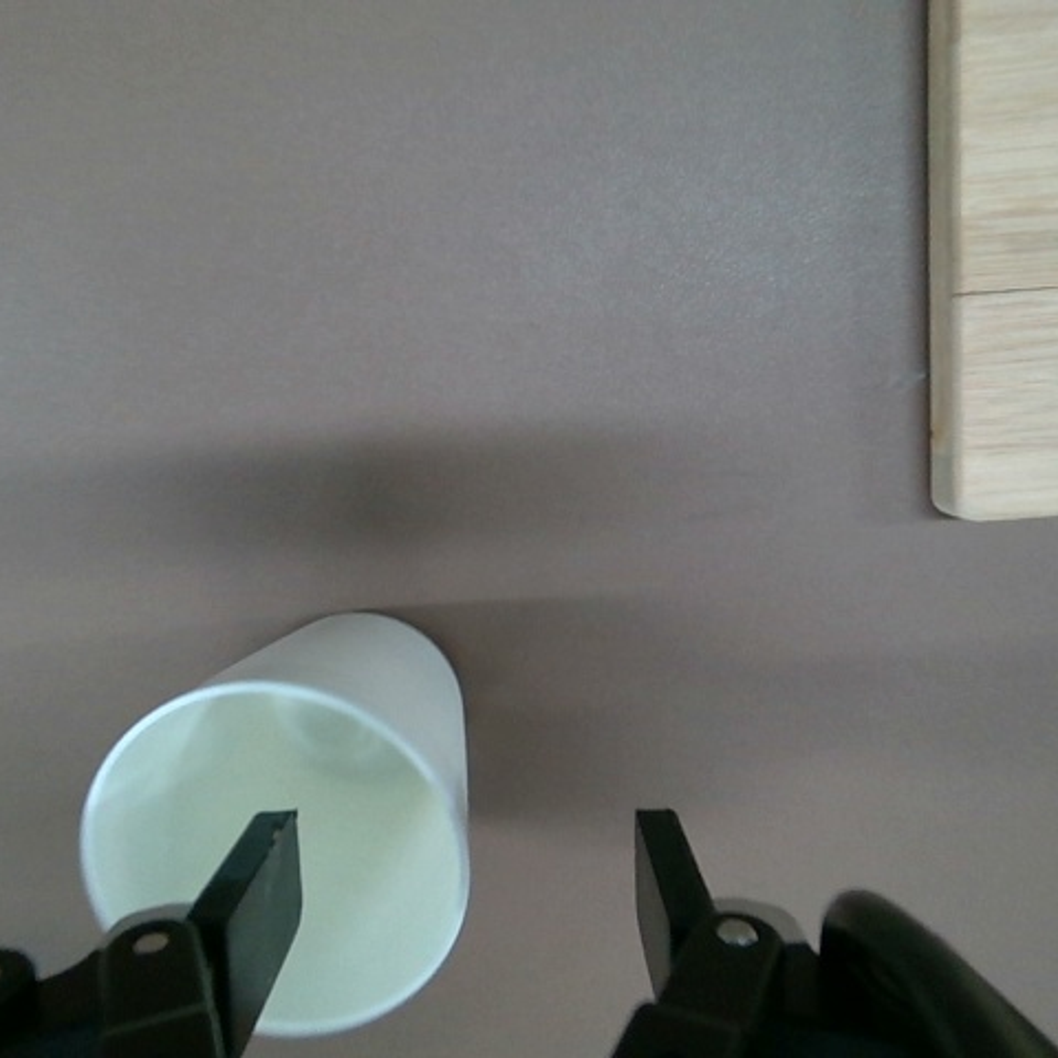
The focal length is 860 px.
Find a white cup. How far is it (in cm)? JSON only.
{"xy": [386, 799], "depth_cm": 23.1}
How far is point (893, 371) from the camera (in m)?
0.218
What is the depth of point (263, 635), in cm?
23.9
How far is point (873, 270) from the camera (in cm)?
21.4
